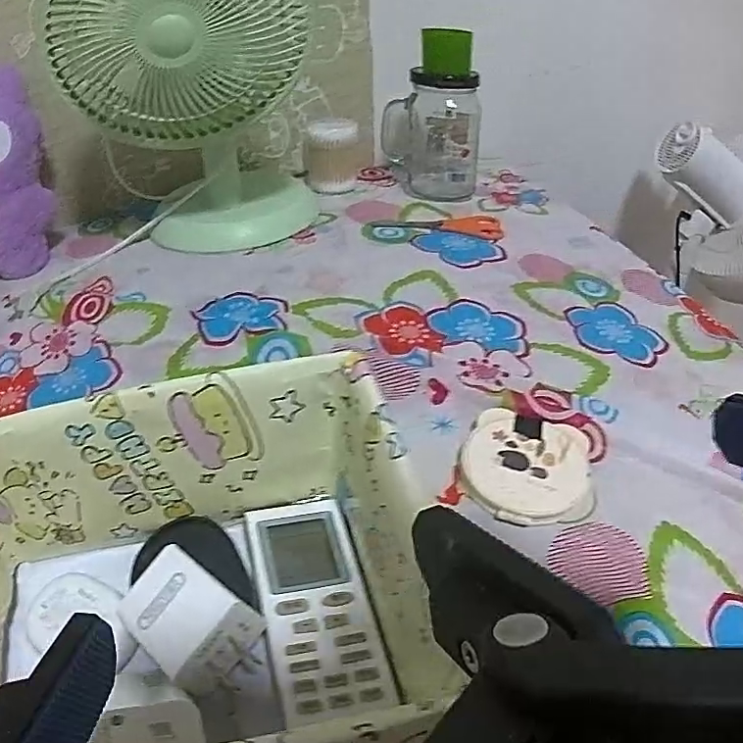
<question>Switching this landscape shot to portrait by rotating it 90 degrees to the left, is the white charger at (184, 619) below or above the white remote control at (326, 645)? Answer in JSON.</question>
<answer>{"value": "below"}</answer>
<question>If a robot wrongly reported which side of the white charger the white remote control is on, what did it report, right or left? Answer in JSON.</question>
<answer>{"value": "left"}</answer>
